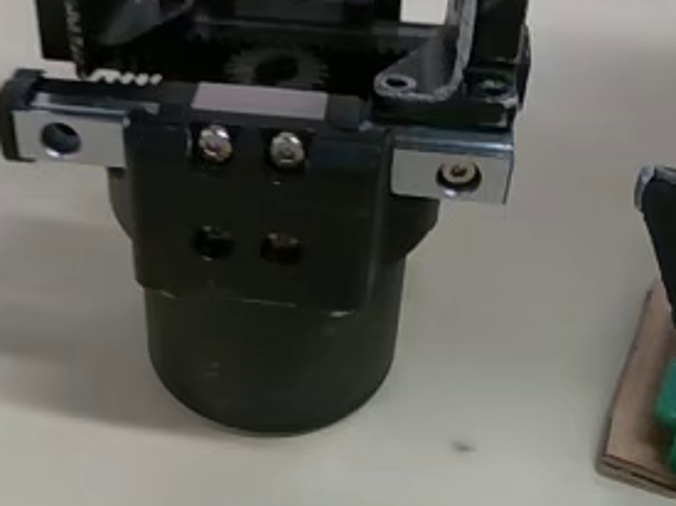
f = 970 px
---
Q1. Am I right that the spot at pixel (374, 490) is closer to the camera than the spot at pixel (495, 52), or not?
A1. No

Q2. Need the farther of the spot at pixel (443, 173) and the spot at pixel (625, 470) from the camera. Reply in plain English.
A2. The spot at pixel (625, 470) is further.

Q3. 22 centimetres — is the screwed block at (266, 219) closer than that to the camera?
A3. Yes

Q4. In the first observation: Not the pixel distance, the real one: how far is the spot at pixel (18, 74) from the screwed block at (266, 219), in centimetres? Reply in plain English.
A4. Roughly 4.3 centimetres in a straight line.

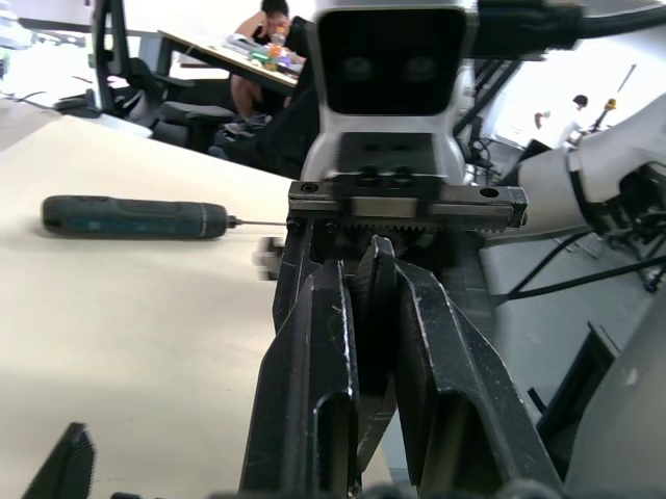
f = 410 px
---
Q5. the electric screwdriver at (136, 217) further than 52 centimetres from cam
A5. No

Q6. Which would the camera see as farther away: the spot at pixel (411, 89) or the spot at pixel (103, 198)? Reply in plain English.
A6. That's the spot at pixel (103, 198).

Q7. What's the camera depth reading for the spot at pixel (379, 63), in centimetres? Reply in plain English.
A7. I'd estimate 12.6 centimetres.

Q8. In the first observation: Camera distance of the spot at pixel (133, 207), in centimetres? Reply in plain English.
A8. About 13.4 centimetres from the camera.

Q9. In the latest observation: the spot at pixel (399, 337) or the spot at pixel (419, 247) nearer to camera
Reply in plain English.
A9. Pretty sure it's the spot at pixel (399, 337).

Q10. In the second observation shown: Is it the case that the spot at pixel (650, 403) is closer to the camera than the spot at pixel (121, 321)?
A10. Yes

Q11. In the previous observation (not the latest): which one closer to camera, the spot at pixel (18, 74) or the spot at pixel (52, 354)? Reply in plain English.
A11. The spot at pixel (18, 74) sits closer.

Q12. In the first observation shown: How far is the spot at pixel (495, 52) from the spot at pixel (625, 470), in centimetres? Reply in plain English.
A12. That's roughly 7.9 centimetres.

